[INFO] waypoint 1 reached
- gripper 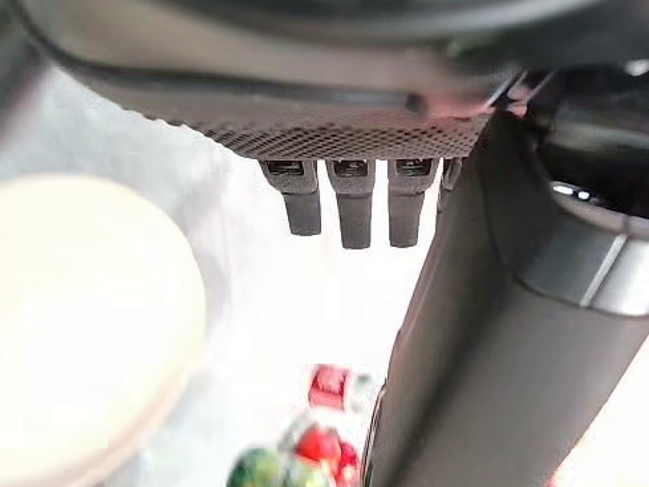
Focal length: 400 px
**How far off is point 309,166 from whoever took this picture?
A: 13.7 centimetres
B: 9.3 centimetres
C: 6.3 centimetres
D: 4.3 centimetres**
A

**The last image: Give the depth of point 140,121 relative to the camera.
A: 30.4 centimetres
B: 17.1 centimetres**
A

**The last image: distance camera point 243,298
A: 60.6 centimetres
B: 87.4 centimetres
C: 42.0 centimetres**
C

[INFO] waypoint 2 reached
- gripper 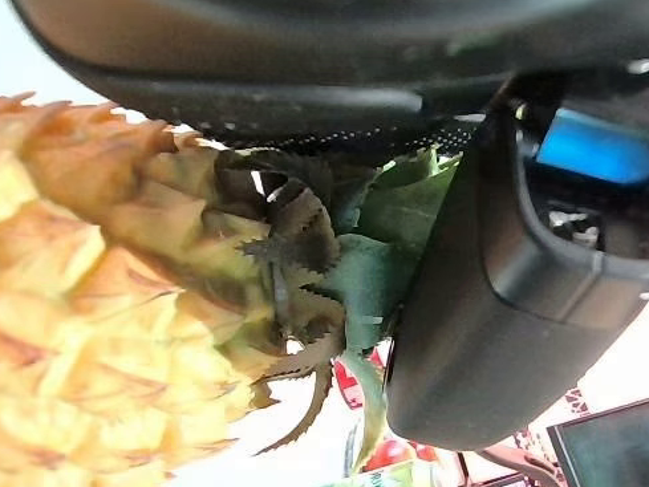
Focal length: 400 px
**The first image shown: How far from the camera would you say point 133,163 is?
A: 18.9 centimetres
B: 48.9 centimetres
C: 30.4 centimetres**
C

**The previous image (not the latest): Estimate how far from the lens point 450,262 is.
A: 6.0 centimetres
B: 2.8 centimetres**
A

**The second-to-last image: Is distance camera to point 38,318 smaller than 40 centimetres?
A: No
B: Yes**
B

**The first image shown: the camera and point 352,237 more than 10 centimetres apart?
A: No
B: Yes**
B

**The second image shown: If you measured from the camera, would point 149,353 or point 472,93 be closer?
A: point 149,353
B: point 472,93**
B

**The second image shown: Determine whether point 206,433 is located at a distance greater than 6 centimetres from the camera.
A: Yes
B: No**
A

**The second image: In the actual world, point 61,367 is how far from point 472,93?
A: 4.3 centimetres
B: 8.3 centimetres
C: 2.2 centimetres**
B

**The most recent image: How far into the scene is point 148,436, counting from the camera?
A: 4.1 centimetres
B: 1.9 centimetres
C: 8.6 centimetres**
C

